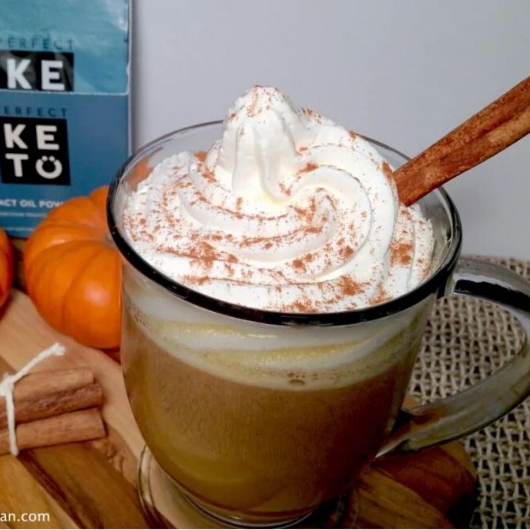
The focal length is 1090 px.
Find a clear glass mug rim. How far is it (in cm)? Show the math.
Pixel: (276, 316)
Opposite edges: (109, 228), (443, 287)
Apparent size = sqrt((443 - 109)^2 + (287 - 228)^2) = 339 px
True size: about 8.0 cm
Distance = focal length * true size / apparent size = 1090 * 8.0 / 339 = 25.7 cm
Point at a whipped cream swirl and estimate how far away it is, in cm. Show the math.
Pixel: (280, 216)
Opposite edges: (134, 192), (431, 237)
Apparent size = sqrt((431 - 134)^2 + (237 - 192)^2) = 300 px
True size: about 7.8 cm
Distance = focal length * true size / apparent size = 1090 * 7.8 / 300 = 28.3 cm
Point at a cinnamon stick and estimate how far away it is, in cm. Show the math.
Pixel: (52, 382)
Opposite edges: (13, 390), (93, 373)
Apparent size = sqrt((93 - 13)^2 + (390 - 373)^2) = 82 px
True size: about 2.6 cm
Distance = focal length * true size / apparent size = 1090 * 2.6 / 82 = 34.6 cm
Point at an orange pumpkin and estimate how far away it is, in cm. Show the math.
Pixel: (77, 271)
Opposite edges: (67, 201), (86, 345)
Apparent size = sqrt((86 - 67)^2 + (345 - 201)^2) = 145 px
True size: about 5.2 cm
Distance = focal length * true size / apparent size = 1090 * 5.2 / 145 = 39.1 cm
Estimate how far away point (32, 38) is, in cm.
38.8
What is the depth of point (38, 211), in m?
0.43
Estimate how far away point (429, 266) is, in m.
0.28
